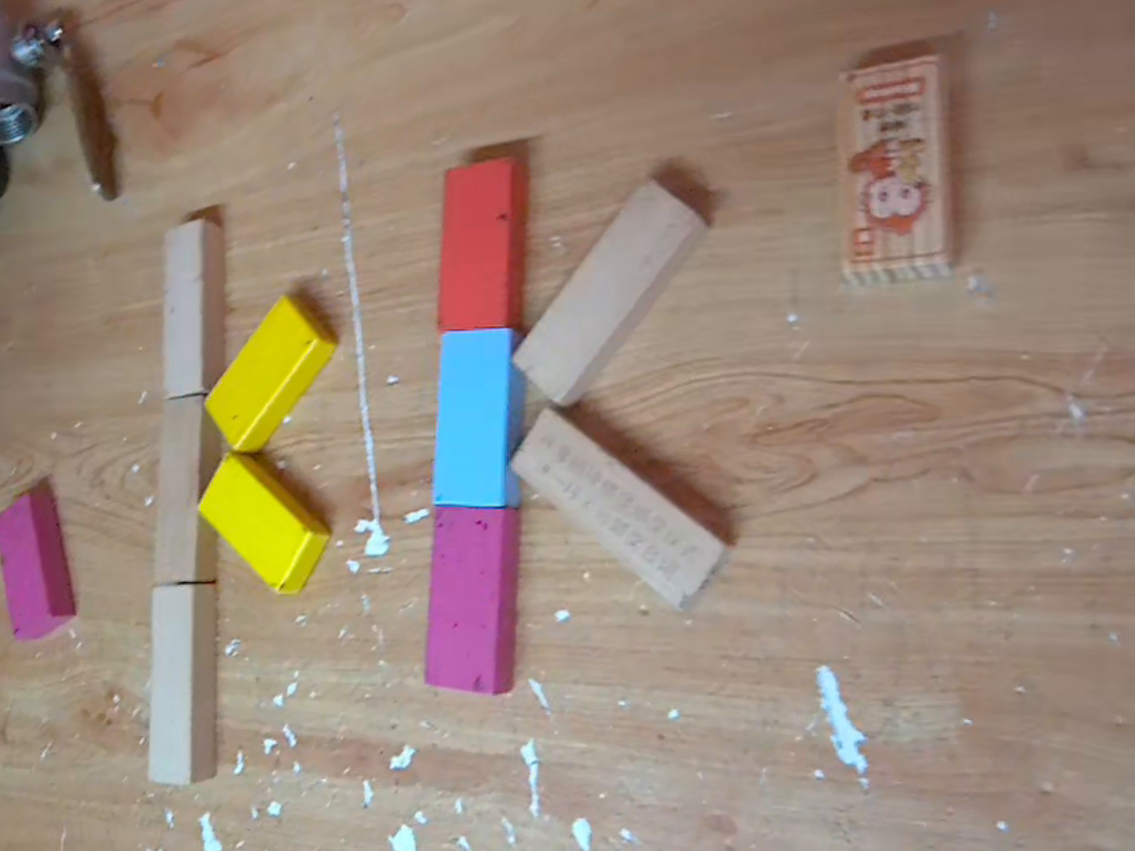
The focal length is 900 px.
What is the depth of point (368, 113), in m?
0.393
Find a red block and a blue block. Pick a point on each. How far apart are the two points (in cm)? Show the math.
Red block: pixel (489, 189), depth ≈ 33.9 cm
Blue block: pixel (479, 384), depth ≈ 32.9 cm
Gap across the image ≈ 6.9 cm
Depth gap = 33.9 − 32.9 = 1.0 cm
Straight-line distance = √(gap across the image² + depth gap²) = √(6.9² + 1.0²) = 7.0 cm
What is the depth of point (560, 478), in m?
0.309
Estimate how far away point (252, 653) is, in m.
0.382
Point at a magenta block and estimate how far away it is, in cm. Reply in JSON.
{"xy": [471, 535], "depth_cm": 32.2}
